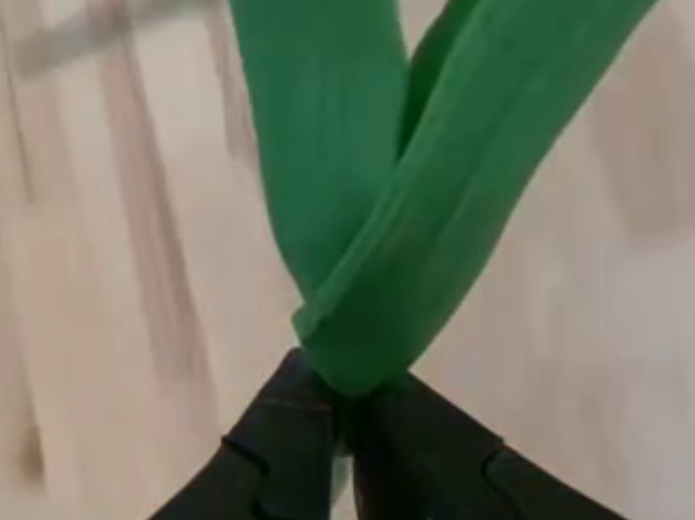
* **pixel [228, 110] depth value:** 13.8 in
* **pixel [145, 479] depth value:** 13.3 in
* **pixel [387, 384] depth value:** 3.7 in
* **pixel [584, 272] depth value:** 12.5 in
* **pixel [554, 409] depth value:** 12.4 in
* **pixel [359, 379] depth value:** 3.6 in
